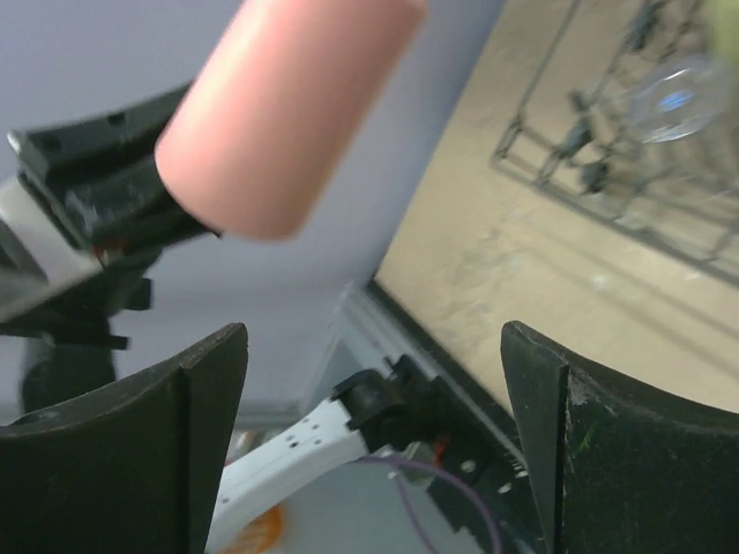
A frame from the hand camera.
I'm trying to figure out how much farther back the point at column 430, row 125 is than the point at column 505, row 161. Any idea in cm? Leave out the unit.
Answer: 12.5
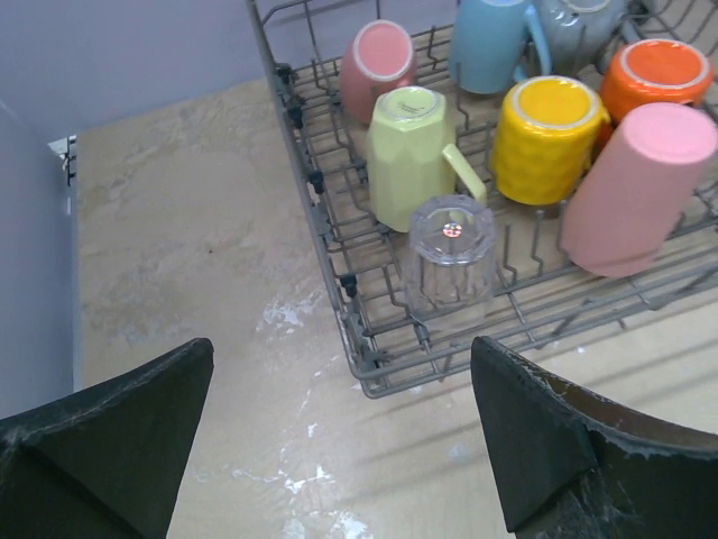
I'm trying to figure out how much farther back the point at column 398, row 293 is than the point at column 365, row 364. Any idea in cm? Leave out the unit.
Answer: 7.6
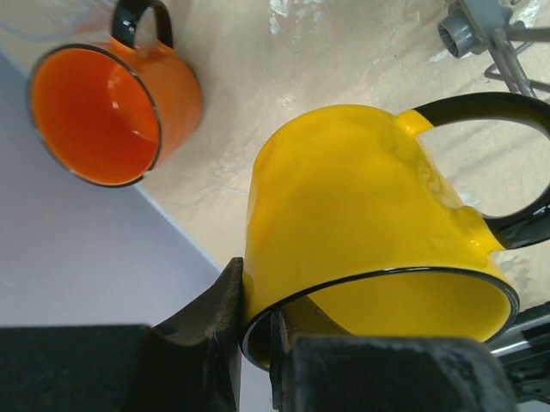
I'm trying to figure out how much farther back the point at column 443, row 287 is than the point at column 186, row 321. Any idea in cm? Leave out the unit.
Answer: 5.7
